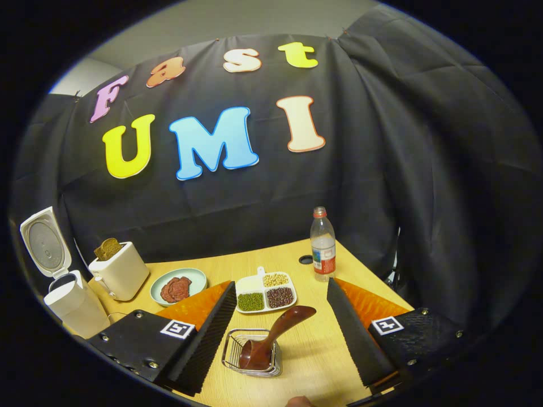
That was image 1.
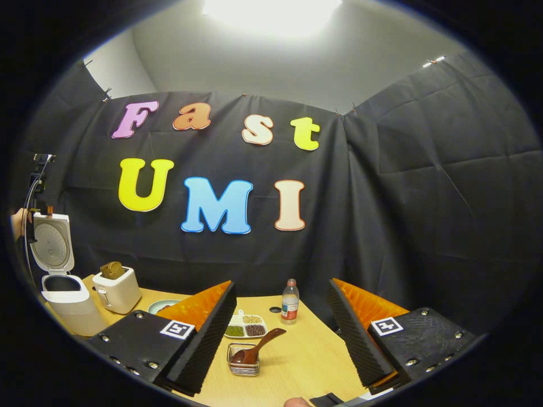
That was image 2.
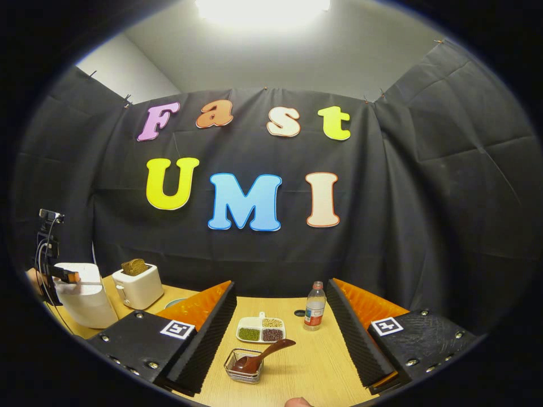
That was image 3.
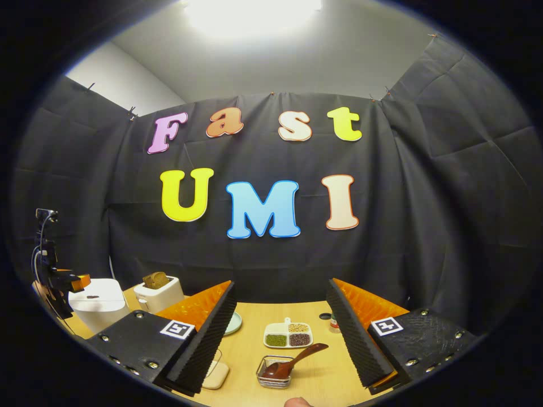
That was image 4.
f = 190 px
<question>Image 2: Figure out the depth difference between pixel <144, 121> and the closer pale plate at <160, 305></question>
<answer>Around 26.2 cm</answer>
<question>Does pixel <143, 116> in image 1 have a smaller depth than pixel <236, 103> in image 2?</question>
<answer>Yep</answer>
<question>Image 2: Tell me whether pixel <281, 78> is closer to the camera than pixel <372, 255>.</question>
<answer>Nope</answer>
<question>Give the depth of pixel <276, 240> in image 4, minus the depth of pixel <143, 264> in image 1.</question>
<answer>31.8 cm</answer>
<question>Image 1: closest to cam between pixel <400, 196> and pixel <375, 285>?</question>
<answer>Pixel <375, 285></answer>
